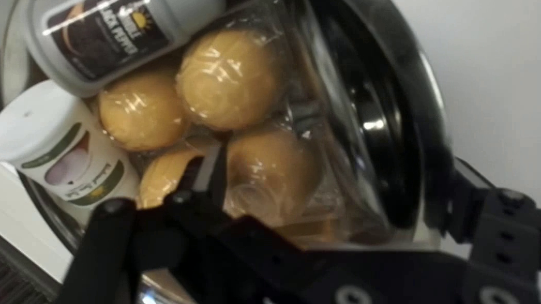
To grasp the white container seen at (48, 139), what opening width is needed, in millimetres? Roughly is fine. ~38 millimeters.
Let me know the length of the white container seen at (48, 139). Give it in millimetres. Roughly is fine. ~71 millimeters.
